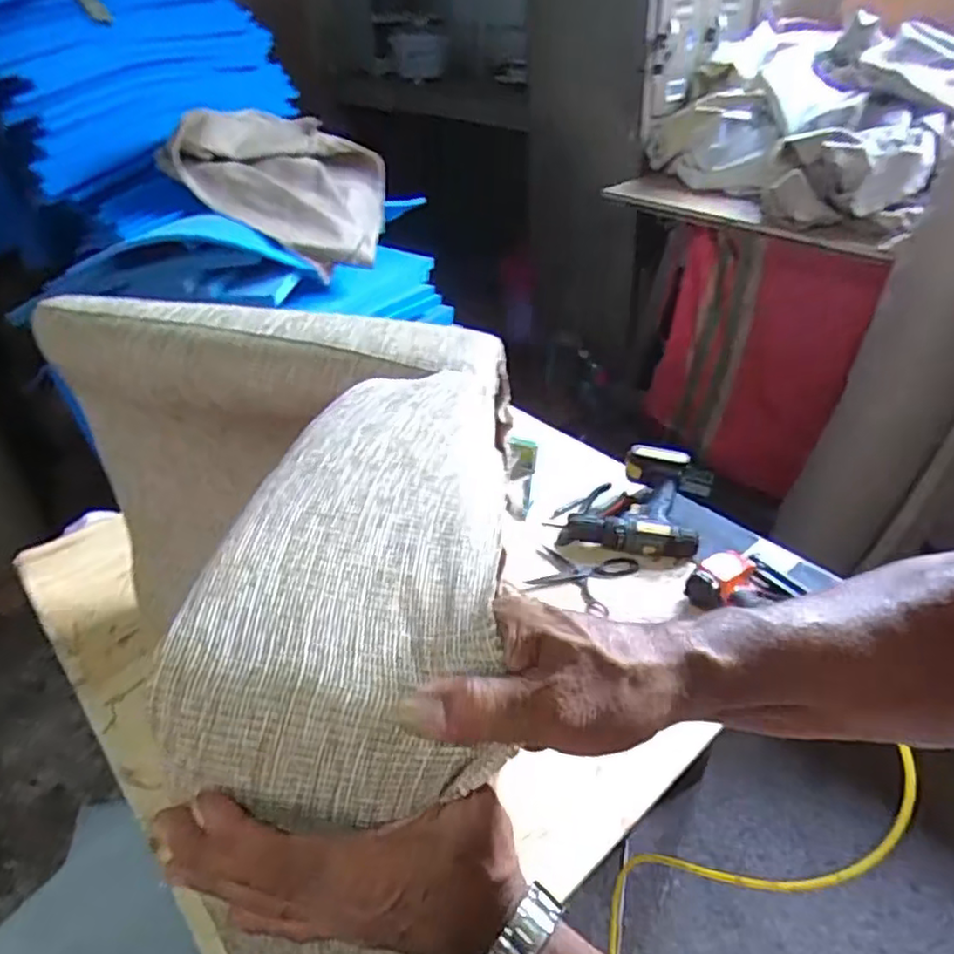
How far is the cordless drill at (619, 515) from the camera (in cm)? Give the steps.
Edge pixels: (556, 538), (699, 538)
Physical span ≈ 24.4 cm
Span in pixels = 699 - 556 = 143 px
Focal length ≈ 660 px
Distance = focal length · physical span / span in pixels = 660 · 24.4 / 143 = 112.6 cm
